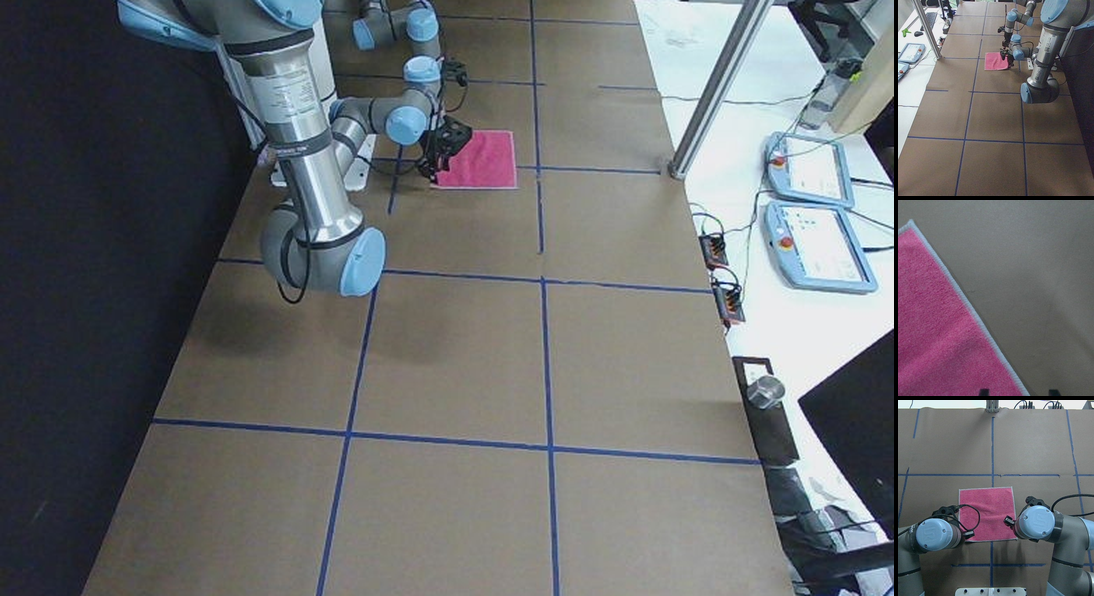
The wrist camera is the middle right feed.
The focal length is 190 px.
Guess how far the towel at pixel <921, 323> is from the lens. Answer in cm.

20.6 cm

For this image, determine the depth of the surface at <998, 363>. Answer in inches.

7.5 in

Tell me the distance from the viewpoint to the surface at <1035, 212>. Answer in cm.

20.2 cm

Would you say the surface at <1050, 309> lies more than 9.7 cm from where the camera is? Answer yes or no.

yes

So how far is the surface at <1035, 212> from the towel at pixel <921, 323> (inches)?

6.7 in

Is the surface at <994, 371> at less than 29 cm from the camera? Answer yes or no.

yes

